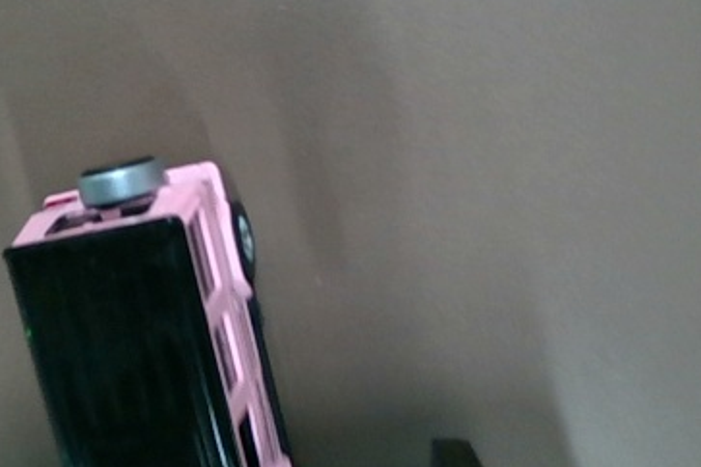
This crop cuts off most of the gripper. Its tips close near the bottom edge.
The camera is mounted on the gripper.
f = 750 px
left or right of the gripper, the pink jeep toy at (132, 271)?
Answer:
Left, as far as I can tell.
